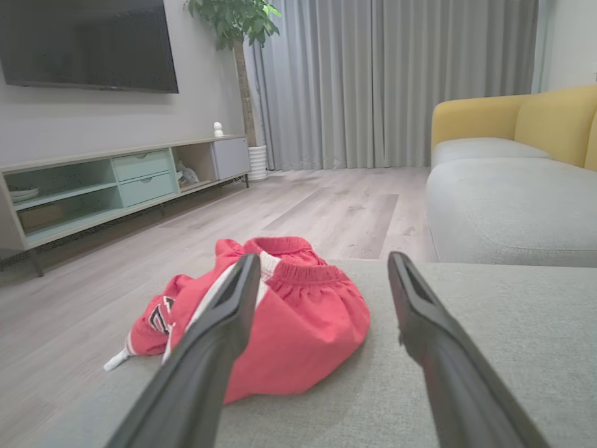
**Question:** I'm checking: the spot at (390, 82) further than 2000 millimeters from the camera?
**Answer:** yes

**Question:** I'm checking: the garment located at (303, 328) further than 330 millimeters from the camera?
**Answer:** no

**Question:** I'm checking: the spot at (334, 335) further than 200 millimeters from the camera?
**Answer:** yes

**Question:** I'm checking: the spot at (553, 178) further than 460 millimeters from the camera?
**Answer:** yes

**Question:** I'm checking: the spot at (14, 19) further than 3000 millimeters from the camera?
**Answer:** no

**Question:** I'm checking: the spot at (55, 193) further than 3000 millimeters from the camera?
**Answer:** no

